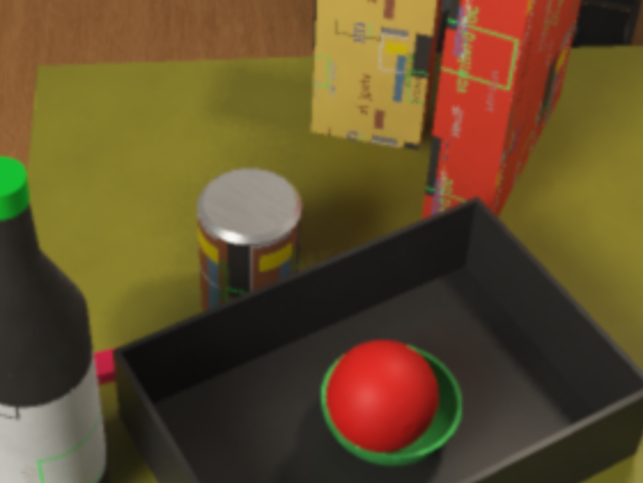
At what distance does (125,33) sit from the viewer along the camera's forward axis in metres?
2.45

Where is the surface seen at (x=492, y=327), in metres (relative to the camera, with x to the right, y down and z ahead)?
(0.127, 0.064, 1.030)

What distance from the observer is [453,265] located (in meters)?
1.06

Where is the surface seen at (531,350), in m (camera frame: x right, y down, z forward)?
(0.154, 0.079, 1.016)

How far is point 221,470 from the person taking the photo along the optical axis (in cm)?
93.4

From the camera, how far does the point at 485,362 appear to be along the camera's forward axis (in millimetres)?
1007

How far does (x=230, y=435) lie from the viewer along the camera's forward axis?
95.4cm

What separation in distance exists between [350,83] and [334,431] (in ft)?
1.07

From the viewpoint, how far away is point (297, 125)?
1177 mm

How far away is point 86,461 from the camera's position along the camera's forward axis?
2.790 feet

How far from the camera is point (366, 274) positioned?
1.00m

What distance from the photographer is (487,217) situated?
1.01 meters

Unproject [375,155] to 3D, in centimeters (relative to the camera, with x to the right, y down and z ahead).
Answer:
(4.6, -7.3, 115.5)
